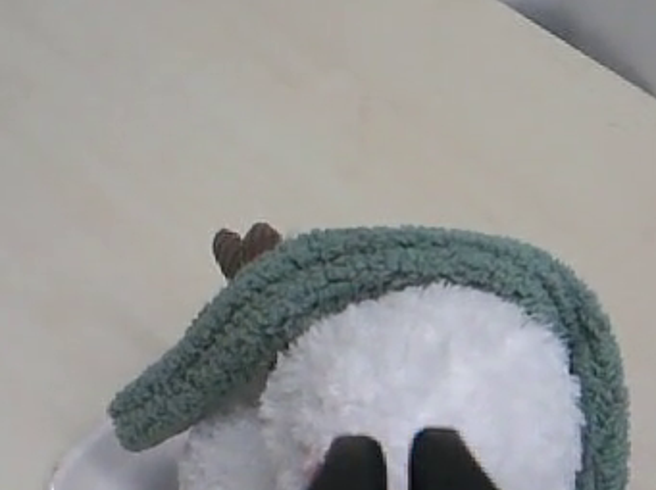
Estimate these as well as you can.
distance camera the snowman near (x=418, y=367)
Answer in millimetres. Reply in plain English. 294 mm from the camera.
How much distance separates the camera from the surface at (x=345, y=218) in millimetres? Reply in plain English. Estimated at 567 mm.
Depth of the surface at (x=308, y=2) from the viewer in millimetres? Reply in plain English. Depth: 684 mm.
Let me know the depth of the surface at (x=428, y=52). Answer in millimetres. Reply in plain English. The surface at (x=428, y=52) sits about 669 mm away.
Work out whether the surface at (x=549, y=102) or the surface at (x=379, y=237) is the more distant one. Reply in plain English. The more distant is the surface at (x=549, y=102).
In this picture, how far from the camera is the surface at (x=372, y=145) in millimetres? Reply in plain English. Estimated at 607 mm.
